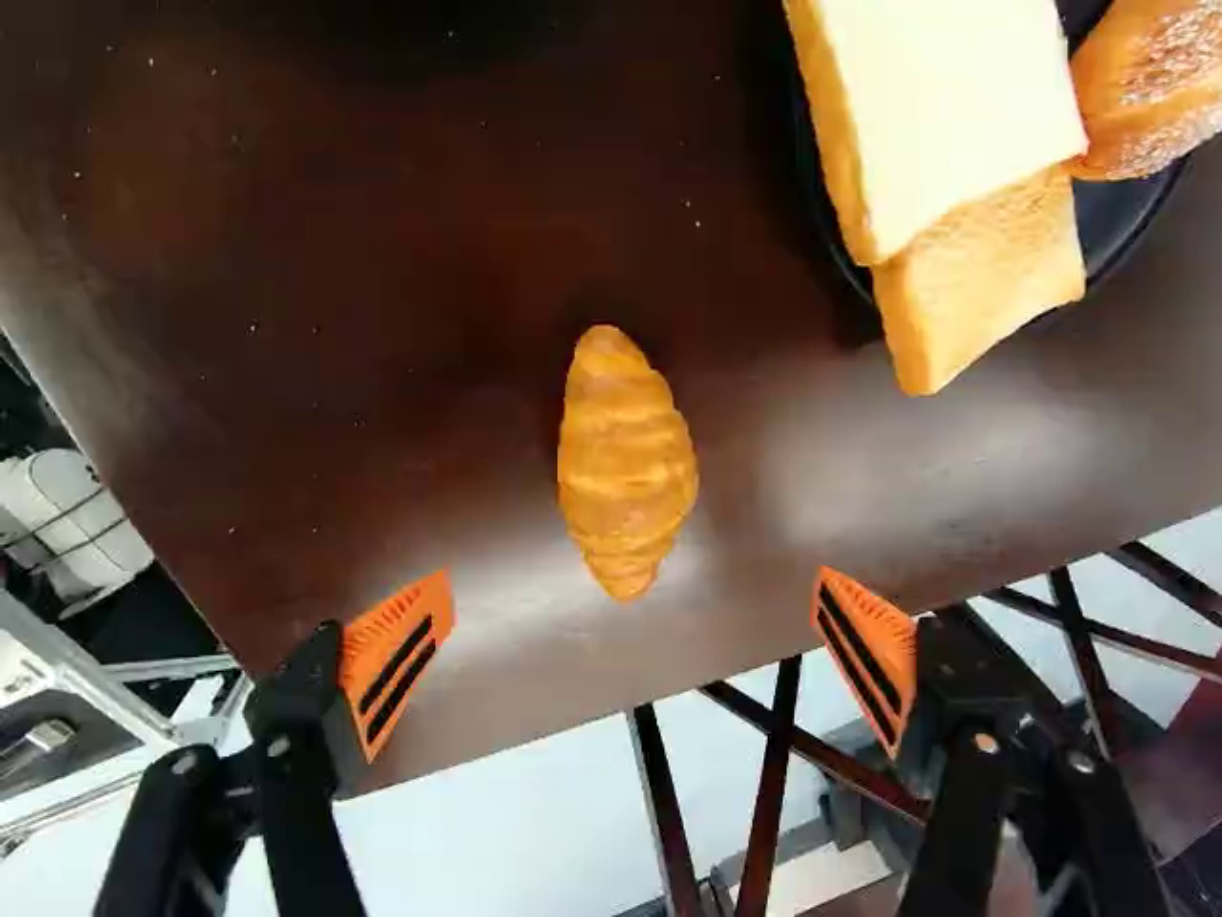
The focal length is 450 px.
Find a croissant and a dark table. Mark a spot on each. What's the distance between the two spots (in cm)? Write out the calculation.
Croissant: pixel (627, 463), depth ≈ 19.3 cm
Dark table: pixel (287, 363), depth ≈ 17.9 cm
Gap in the image plane ≈ 14.2 cm
Depth gap = 19.3 - 17.9 = 1.4 cm
Total distance = sqrt(gap in the image plane^2 + depth gap^2) = sqrt(14.2^2 + 1.4^2) = 14.3 cm
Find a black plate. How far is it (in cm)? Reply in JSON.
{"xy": [1138, 207], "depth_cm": 23.2}
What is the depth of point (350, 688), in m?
0.117
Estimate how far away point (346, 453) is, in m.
0.200
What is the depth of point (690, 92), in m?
0.173
